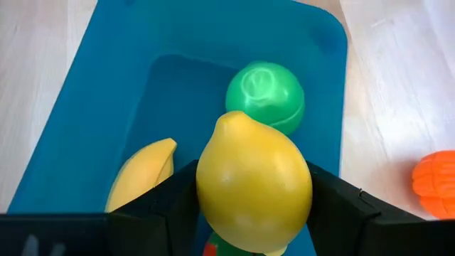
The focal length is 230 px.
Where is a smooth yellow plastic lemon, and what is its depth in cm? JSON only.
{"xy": [254, 188], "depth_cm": 7.1}
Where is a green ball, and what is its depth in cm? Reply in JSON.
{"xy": [264, 94], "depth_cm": 13.1}
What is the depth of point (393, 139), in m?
0.186
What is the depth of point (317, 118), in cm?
13.3
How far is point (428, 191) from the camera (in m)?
0.157
